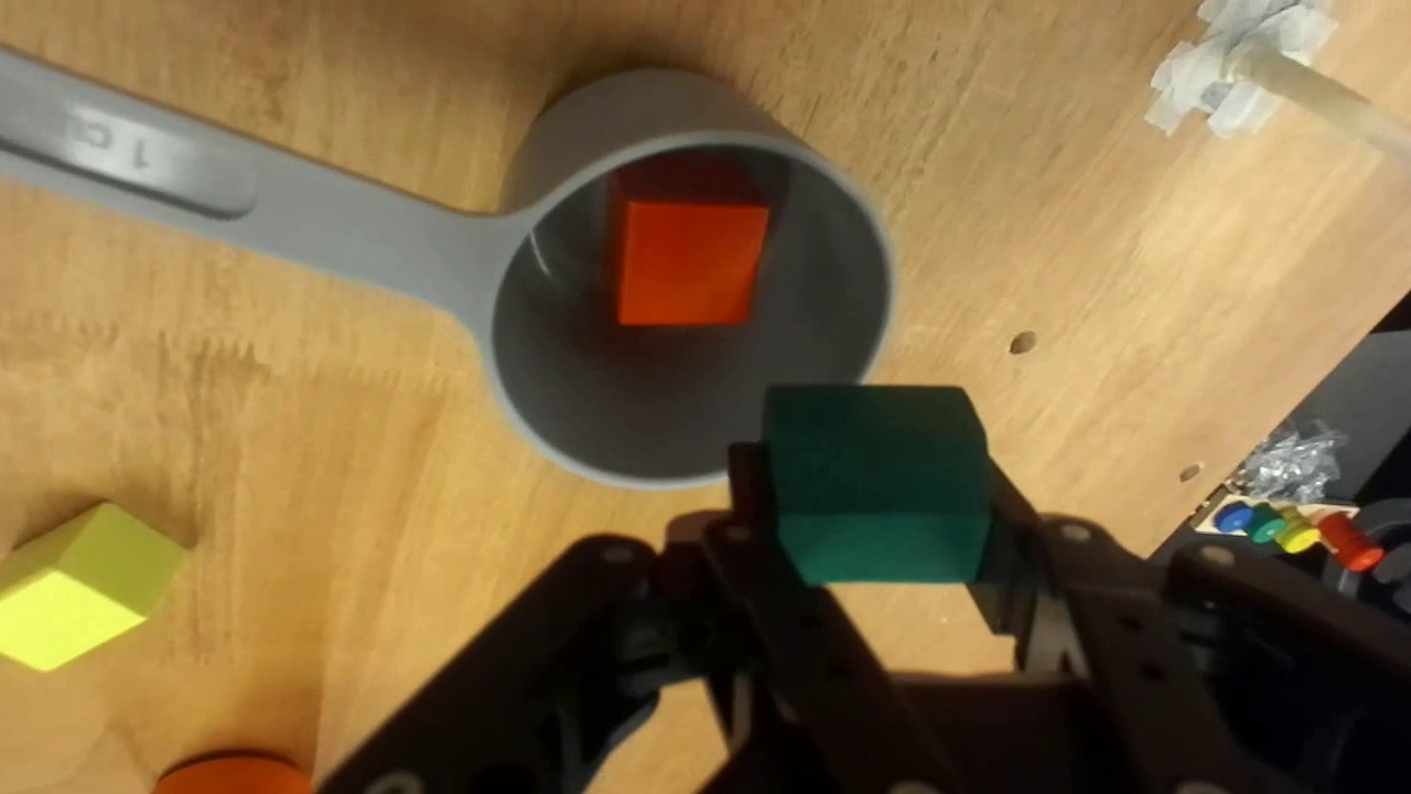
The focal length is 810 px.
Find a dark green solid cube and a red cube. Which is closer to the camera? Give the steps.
Dark green solid cube: pixel (876, 452), depth ≈ 14.5 cm
Red cube: pixel (689, 265), depth ≈ 18.1 cm
Comparison: 14.5 < 18.1
Closer: dark green solid cube
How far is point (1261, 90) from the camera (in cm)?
23.2
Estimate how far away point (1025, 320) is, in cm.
26.8
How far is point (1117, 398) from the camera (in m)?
0.306
